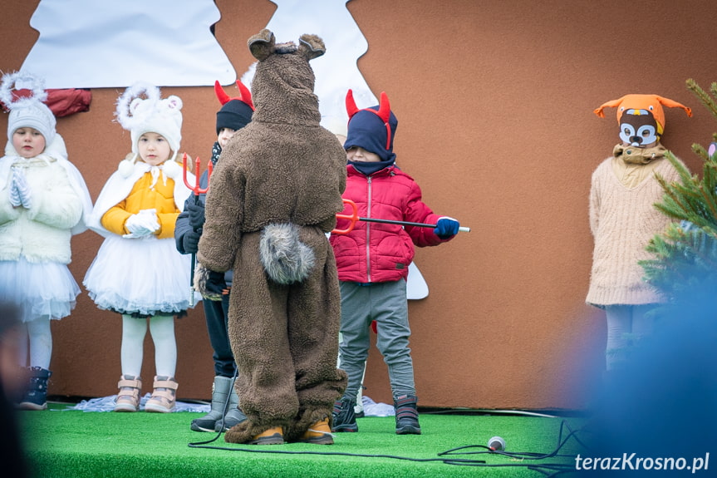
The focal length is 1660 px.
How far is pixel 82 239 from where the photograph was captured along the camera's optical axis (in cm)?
1163

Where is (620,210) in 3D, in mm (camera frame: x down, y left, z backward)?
(-169, -1565, -9922)

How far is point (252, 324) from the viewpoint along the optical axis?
644cm

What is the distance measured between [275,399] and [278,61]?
1404mm

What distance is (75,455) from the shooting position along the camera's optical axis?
5691 millimetres

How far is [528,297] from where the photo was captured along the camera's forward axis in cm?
1072

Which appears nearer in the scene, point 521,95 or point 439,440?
point 439,440

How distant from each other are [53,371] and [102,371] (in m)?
0.33

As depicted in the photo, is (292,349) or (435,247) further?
(435,247)

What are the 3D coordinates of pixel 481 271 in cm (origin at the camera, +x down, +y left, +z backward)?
(21, -80, -1082)

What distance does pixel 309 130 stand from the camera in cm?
675

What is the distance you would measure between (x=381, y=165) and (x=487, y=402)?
9.04ft

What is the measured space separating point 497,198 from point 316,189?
4.30m

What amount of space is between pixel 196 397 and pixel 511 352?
2.15 metres

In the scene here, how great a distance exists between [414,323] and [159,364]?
1.71m

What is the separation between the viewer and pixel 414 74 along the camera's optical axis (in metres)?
11.0

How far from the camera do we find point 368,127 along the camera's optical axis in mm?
8344

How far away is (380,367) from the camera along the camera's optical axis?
10891 millimetres

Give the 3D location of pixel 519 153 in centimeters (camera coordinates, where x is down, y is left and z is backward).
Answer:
(-56, -105, -1079)

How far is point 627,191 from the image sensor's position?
9.91 m
